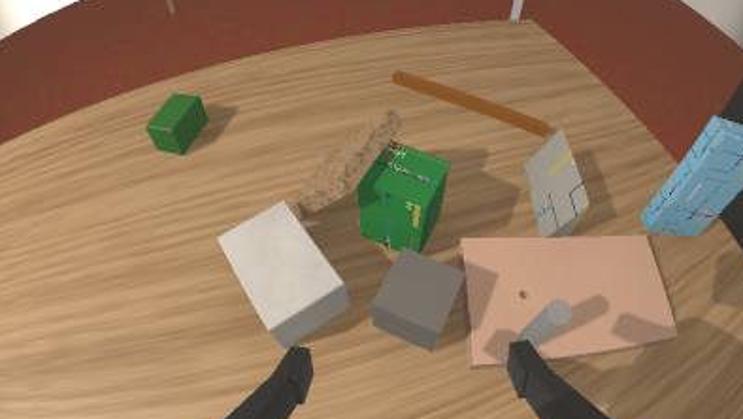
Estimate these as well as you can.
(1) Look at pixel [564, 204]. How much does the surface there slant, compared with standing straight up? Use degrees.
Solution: Approximately 22°
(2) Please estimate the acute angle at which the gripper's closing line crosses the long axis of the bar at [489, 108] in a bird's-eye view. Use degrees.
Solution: Approximately 27°
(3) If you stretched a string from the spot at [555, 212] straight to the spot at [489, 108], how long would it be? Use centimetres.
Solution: Approximately 13 cm
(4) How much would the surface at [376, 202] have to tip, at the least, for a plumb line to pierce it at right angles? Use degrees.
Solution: Approximately 90°
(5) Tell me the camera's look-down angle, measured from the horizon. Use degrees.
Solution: Approximately 55°
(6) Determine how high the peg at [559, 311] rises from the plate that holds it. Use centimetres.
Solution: Approximately 5 cm
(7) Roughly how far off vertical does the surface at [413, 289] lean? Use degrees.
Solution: Approximately 90°
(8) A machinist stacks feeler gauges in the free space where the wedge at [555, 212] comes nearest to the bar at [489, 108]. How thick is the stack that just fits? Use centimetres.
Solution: Approximately 4 cm
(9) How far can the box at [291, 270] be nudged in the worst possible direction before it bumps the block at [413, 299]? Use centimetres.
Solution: Approximately 2 cm
